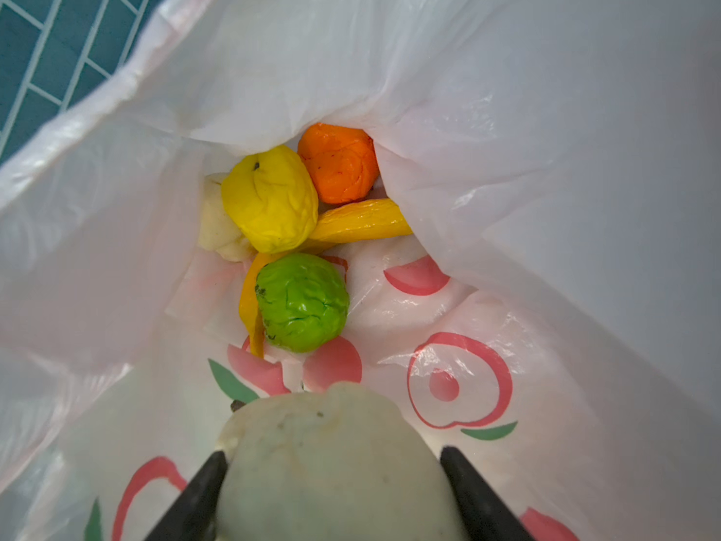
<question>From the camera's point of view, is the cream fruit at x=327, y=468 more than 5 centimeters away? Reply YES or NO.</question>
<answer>YES.</answer>
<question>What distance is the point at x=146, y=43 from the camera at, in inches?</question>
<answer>2.9 inches.</answer>
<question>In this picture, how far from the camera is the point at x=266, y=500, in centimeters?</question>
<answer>6.6 centimeters.</answer>
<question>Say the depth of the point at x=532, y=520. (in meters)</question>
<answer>0.211 meters.</answer>
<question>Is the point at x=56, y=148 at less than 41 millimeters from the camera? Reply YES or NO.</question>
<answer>NO.</answer>
